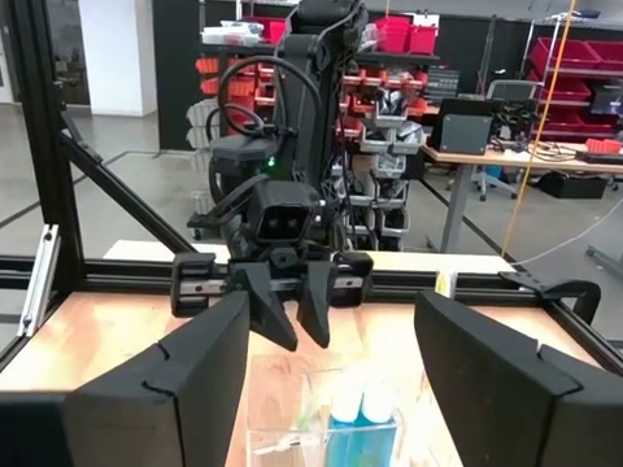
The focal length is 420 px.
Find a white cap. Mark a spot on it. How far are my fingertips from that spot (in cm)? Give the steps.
Where the fingertips would meet: pixel (332, 308), depth ~ 10.9 cm
White cap: pixel (377, 401), depth ~ 33.6 cm
Ahead = object depth - fingertip depth = 33.6 - 10.9 = 22.7 cm
Right of the fingertips ~ 5.8 cm
Down from the fingertips ~ 11.4 cm
Distance = sqrt(ahead**2 + right**2 + down**2) = sqrt(22.7**2 + 5.8**2 + 11.4**2) = 26.1 cm
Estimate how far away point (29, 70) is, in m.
0.496
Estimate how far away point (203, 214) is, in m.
2.941
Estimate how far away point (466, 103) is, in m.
2.042
